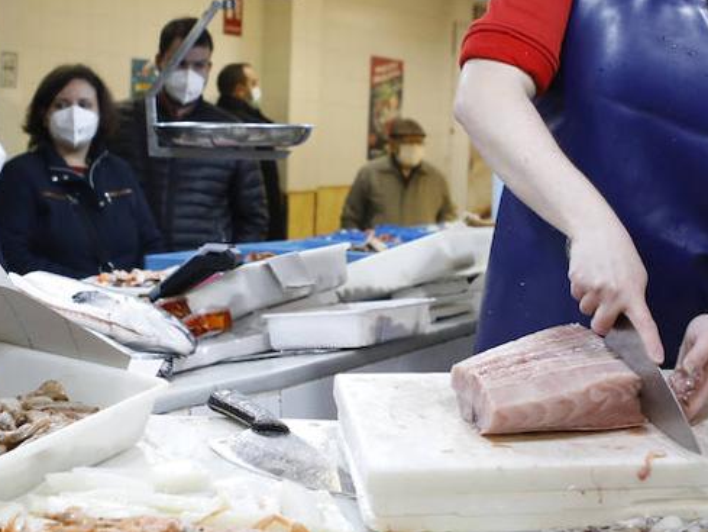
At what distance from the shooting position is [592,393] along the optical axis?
73.1 inches

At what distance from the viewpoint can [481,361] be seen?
6.65 ft

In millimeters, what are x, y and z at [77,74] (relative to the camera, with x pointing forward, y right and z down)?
(5098, -1199, -836)

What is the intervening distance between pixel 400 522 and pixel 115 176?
12.3ft

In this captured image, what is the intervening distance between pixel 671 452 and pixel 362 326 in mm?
1718

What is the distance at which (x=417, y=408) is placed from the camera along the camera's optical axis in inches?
79.9

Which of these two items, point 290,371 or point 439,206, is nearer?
point 290,371

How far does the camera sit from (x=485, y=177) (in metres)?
14.5

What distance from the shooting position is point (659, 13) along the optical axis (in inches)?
91.6

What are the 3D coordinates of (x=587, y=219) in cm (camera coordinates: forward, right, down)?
(208, 42, -8)

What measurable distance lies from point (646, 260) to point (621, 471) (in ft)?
2.38

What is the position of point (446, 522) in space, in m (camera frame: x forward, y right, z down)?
(1.78, 0.14, 0.38)

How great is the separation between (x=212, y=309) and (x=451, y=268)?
1232 millimetres

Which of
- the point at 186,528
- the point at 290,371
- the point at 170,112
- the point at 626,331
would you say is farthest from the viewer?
the point at 170,112

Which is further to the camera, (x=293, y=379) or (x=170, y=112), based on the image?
(x=170, y=112)

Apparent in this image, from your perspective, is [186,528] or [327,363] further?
[327,363]

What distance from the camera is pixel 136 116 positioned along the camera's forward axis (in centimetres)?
569

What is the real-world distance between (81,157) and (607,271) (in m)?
3.57

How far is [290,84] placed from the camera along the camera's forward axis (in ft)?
39.0

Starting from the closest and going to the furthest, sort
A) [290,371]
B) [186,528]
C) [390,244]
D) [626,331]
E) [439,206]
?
[186,528], [626,331], [290,371], [390,244], [439,206]

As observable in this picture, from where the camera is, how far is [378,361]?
3.60 m

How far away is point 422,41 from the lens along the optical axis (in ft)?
48.4

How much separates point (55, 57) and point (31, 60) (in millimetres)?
296
